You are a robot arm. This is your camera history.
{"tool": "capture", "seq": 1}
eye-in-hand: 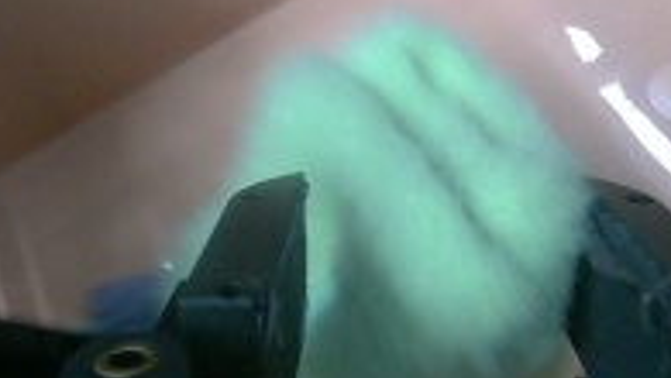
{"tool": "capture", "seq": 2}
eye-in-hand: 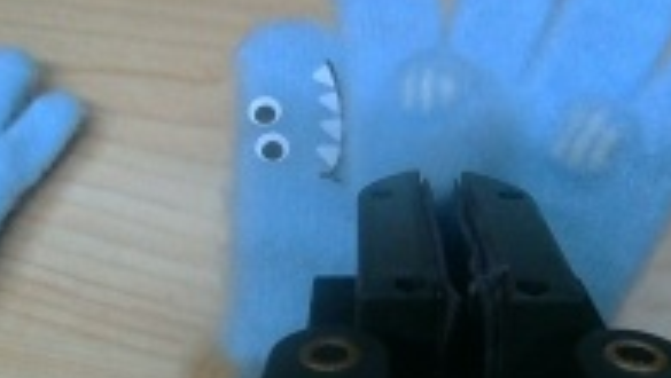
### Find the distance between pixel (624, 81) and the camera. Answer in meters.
Roughly 0.198 meters.

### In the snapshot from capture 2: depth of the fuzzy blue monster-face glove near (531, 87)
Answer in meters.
0.199 meters or so.

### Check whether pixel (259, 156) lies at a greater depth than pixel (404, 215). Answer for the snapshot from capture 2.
Yes

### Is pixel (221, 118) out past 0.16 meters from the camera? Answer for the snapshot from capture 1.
Yes

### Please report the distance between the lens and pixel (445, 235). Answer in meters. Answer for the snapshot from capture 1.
Somewhere near 0.100 meters.

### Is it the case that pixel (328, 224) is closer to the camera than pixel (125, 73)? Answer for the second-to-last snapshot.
Yes

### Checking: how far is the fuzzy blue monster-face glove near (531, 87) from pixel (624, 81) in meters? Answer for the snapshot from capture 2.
Somewhere around 0.025 meters.

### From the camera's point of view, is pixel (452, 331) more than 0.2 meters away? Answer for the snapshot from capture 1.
No

